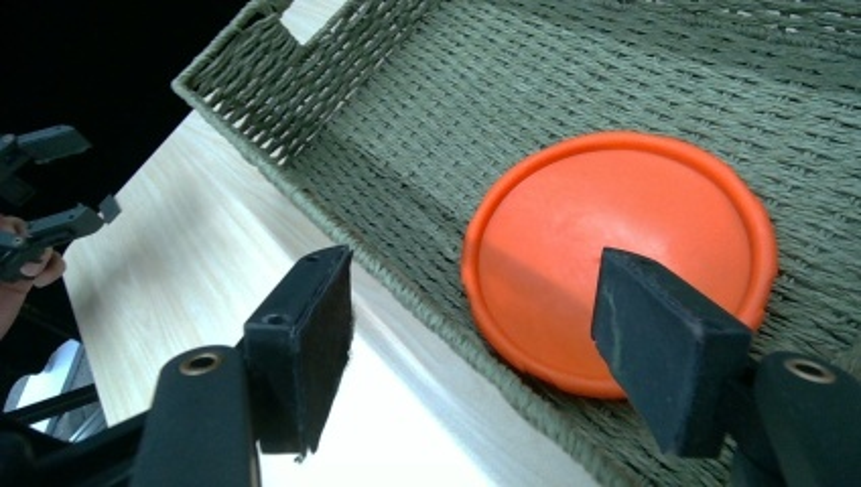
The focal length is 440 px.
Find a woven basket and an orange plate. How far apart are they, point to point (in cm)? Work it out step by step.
Woven basket: at (384, 116), depth ≈ 37.3 cm
Orange plate: at (632, 191), depth ≈ 23.8 cm
Offset across the image ≈ 16.7 cm
Depth offset = 37.3 - 23.8 = 13.5 cm
Distance = √(offset across the image² + depth offset²) = √(16.7² + 13.5²) = 21.5 cm
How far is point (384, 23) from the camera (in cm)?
37.9
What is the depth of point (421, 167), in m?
0.334
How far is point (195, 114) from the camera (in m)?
0.534
